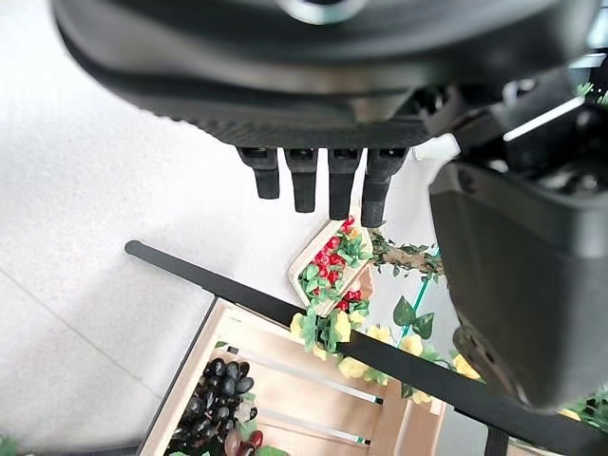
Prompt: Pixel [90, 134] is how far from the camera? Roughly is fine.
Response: 52cm

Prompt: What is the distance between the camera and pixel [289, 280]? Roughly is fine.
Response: 108cm

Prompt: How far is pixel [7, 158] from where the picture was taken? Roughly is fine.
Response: 44cm

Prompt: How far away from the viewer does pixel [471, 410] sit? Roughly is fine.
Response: 24cm

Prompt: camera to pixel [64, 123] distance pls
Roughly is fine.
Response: 48cm

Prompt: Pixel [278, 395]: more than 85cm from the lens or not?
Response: No

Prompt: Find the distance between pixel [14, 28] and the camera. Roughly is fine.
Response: 41cm

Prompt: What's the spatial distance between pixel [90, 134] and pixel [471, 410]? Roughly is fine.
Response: 69cm

